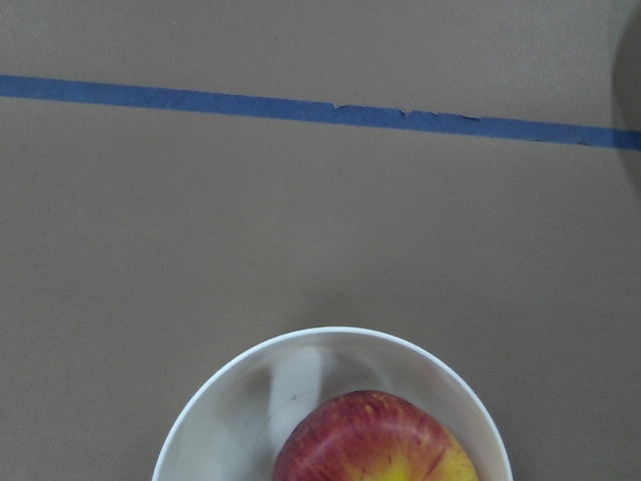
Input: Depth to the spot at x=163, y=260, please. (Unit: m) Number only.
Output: 0.20
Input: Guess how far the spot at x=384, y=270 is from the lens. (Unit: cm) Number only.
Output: 21
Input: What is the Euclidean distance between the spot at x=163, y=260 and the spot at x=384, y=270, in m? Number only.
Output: 0.10
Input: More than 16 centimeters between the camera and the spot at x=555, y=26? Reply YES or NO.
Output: YES.
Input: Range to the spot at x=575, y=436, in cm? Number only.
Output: 20
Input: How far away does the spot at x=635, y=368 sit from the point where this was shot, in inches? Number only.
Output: 8
